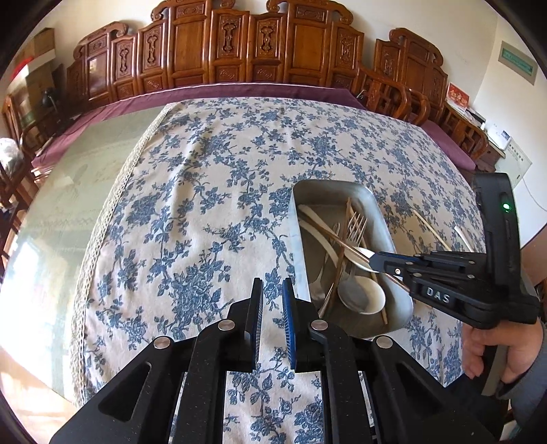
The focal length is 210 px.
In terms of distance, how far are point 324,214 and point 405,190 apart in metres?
0.23

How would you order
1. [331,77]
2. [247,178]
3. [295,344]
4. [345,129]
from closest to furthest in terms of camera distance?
1. [295,344]
2. [247,178]
3. [345,129]
4. [331,77]

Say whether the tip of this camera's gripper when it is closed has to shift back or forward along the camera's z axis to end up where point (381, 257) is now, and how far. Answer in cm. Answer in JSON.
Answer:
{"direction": "forward", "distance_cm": 6.7}

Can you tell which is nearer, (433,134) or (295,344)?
(295,344)

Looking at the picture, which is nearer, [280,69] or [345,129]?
[345,129]

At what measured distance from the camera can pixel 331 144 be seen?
17.33 inches

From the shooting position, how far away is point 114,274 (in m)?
0.23

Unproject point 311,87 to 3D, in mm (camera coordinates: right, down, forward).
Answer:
(222, -835, 993)

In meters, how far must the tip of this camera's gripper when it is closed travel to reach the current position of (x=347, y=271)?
0.15

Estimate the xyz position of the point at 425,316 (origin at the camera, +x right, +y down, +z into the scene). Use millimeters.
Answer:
(225, 124, 233)

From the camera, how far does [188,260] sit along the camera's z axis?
25.5cm

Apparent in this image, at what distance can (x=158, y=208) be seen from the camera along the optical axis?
0.987ft

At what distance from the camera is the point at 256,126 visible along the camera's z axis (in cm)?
45.6

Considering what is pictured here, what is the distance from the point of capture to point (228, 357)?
0.220 feet

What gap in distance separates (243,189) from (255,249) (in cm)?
11.2

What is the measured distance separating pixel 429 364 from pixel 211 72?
4.861 feet

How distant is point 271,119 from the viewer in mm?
484

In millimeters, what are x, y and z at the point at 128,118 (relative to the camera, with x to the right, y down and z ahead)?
(-470, -371, 490)

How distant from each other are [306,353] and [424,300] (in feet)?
0.34

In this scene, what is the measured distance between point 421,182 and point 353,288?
374mm

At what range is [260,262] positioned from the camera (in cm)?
26.6

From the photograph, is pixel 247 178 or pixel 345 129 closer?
pixel 247 178

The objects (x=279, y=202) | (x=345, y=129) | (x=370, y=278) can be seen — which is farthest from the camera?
(x=345, y=129)

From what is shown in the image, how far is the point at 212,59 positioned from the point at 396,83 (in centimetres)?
99.8

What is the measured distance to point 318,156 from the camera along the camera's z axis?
39.5 centimetres

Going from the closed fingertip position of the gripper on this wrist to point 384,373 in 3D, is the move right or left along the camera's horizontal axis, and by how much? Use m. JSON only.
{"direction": "right", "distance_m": 0.036}

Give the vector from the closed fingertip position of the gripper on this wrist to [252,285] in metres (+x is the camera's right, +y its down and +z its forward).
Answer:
(-0.025, 0.029, 0.118)
